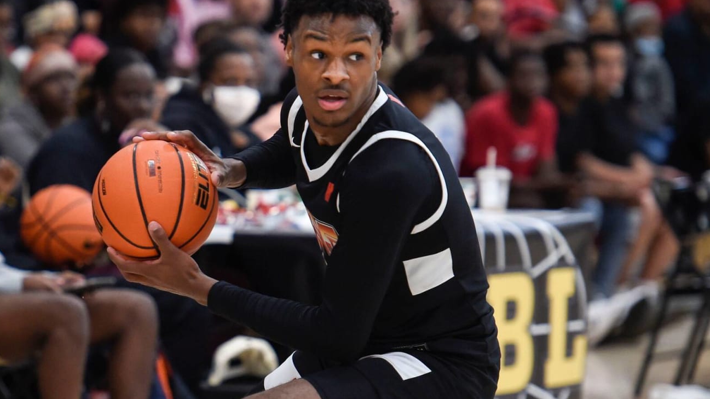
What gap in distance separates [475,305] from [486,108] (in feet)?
29.6

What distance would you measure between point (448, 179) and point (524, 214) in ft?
15.7

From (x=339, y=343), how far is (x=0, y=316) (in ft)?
10.2

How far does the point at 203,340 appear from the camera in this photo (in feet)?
32.0

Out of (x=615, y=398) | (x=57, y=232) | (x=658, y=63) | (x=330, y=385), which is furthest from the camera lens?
(x=658, y=63)

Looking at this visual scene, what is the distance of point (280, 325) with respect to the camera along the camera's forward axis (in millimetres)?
5058

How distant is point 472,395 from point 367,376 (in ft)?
1.09

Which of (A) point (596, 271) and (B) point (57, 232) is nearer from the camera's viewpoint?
(B) point (57, 232)

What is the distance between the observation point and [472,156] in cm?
1438

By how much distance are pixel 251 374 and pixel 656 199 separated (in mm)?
3422

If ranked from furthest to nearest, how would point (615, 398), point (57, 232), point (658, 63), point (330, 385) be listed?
point (658, 63)
point (615, 398)
point (57, 232)
point (330, 385)

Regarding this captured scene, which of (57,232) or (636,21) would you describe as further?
(636,21)

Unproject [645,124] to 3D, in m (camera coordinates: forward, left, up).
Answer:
(17.42, -2.28, 0.59)

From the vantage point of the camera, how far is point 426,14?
1750 centimetres

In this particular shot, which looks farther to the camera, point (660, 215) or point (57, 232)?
point (660, 215)

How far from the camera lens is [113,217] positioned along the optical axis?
545 centimetres

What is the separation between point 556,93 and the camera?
1581cm

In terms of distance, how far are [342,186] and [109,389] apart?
3.43m

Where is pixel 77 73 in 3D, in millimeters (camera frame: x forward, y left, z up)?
(12300, 1540, 698)

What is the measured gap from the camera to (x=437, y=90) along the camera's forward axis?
13.4 metres

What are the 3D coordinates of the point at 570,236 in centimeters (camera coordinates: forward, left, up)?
(953, -93, -16)

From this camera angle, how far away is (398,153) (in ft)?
16.7

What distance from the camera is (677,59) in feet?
64.1
